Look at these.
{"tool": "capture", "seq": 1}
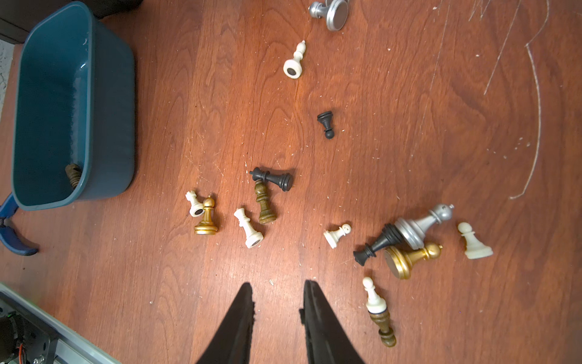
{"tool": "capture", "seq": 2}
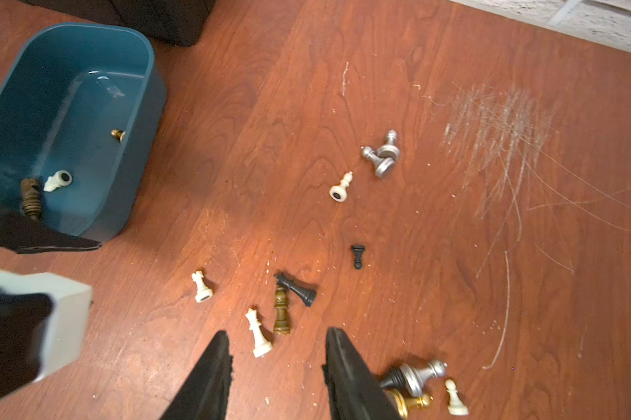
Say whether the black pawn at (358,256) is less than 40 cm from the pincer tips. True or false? true
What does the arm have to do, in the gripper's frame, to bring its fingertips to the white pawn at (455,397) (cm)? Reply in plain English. The end effector reaches the white pawn at (455,397) with its fingertips after moving 16.0 cm to the right, 17.7 cm down and 8.0 cm forward.
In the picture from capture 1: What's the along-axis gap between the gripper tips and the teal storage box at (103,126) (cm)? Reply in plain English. The approach-axis offset between the TCP and the teal storage box at (103,126) is 18.1 cm.
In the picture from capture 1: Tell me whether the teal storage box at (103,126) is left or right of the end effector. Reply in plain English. Relative to the gripper, the teal storage box at (103,126) is on the left.
